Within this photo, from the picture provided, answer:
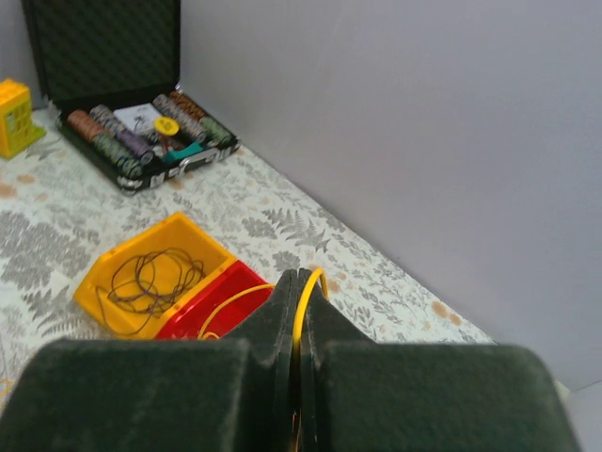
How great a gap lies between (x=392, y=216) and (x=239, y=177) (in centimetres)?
34.0

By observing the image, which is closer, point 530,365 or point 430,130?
point 530,365

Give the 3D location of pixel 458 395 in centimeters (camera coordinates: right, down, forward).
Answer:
(1.3, 1.4, 3.1)

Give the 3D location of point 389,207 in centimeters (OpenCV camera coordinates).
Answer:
(18.6, -4.7, 77.6)

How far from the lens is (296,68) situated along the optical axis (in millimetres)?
725

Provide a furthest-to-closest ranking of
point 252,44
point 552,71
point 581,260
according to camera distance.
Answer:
point 252,44
point 581,260
point 552,71

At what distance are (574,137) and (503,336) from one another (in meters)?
0.439

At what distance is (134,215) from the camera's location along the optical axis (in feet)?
2.055

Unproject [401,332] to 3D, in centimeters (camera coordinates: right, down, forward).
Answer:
(18.9, 19.4, 69.9)

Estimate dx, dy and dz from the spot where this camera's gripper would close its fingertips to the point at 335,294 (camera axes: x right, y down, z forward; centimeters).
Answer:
(6.5, 10.1, 54.6)

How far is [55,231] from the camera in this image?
0.549m

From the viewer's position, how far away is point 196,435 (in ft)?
0.094

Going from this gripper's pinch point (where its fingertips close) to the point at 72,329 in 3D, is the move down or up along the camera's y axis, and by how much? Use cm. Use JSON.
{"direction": "down", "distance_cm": 10.8}

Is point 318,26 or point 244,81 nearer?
point 318,26

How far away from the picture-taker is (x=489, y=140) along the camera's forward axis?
0.621m

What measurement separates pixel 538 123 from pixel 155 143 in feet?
2.252

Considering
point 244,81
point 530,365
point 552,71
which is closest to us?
point 530,365

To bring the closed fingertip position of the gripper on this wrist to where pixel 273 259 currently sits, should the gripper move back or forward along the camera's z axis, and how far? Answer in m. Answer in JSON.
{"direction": "forward", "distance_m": 0.540}

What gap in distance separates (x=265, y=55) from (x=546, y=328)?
79.0 cm

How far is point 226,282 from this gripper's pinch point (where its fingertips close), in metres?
0.401

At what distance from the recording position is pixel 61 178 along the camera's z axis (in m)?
0.614

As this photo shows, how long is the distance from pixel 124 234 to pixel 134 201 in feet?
0.255

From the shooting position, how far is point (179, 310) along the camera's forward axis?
1.514ft

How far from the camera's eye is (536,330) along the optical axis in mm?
748

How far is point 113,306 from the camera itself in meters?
0.464

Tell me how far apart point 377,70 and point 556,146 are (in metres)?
0.317

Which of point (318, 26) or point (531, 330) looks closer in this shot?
point (318, 26)
